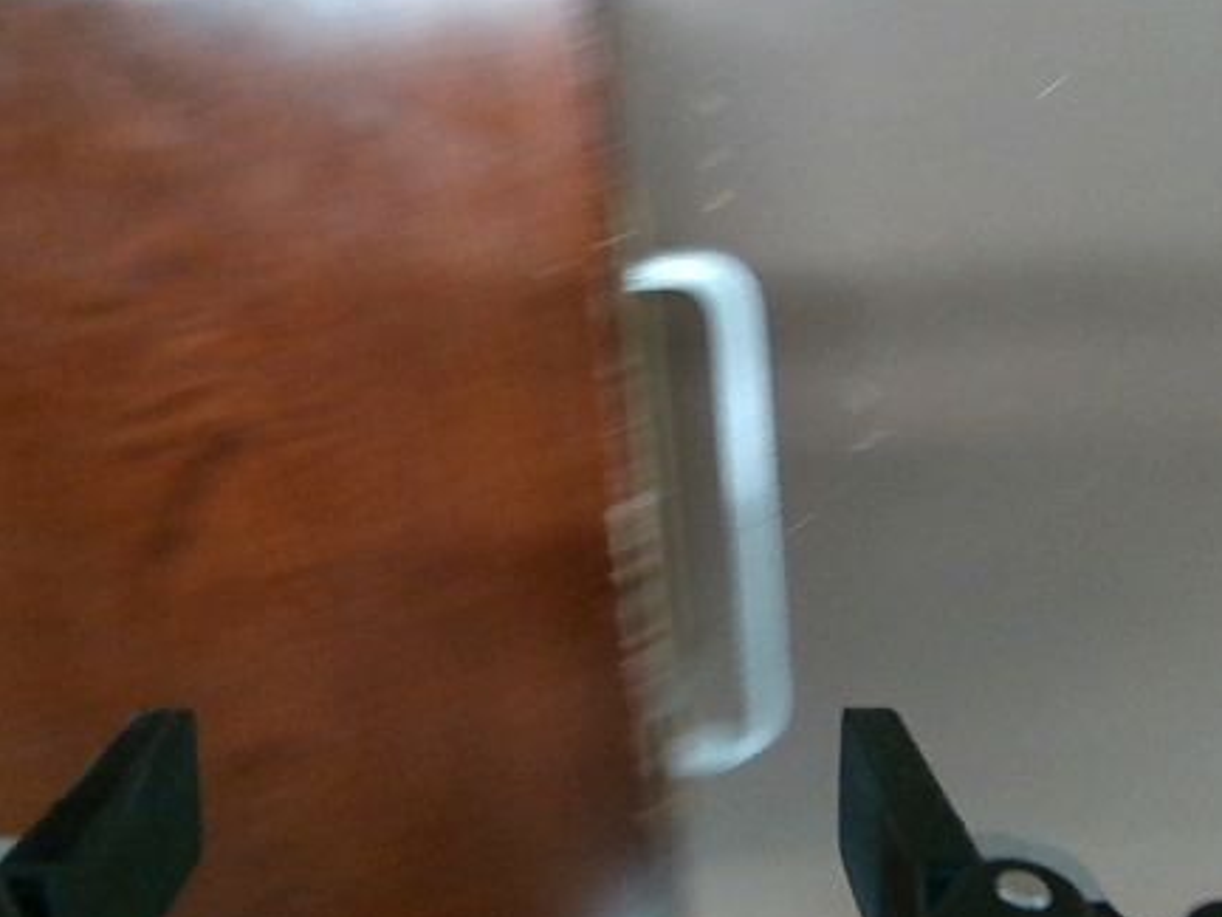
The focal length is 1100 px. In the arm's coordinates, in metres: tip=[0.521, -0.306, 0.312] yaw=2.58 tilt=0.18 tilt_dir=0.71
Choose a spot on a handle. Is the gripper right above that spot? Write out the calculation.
Handle: pixel (729, 294)
Where the gripper would land: (572, 470)
Gap right in the picture ≈ 0.053 m
Gap up in the picture ≈ -0.003 m
Picture right, in the arm's axes = (cos(yaw), sin(yaw)) = (cos(2.58), sin(2.58)) = (-0.846, 0.533)
Picture up, in the arm's axes = (-sin(yaw), cos(yaw)) = (-0.533, -0.846)
Move = gap right × picture right + gap up × picture up = 0.053 × (-0.846, 0.533) + (-0.003) × (-0.533, -0.846) = (-0.043, 0.031) m
Goal = tip + move = (0.521, -0.306) + (-0.043, 0.031) = (0.478, -0.275) m
Length of the move = √((-0.043)² + 0.031²) = 0.053 m
Lined up (within 0.02 m)? 0.053 ≥ 0.02, so no
